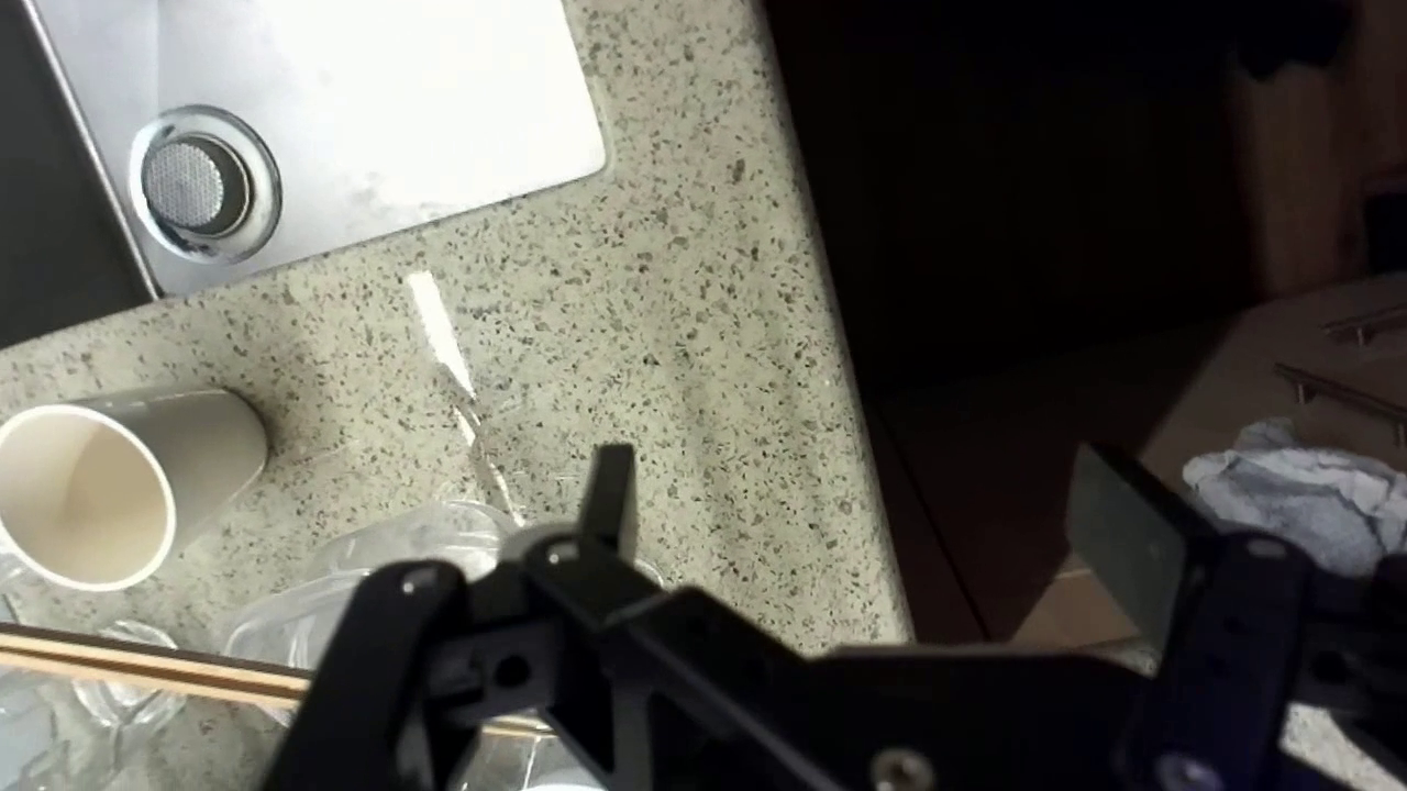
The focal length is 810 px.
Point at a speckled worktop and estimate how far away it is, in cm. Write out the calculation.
Pixel: (704, 331)
Edge pixels: (84, 325), (835, 325)
Size in pixels = 835 − 84 = 751 px
True size ≈ 40.7 cm
Depth = focal length × true size / size in pixels = 810 × 40.7 / 751 = 43.9 cm
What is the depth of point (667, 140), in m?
0.396
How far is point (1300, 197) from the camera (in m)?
1.148
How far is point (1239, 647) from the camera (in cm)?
8.8
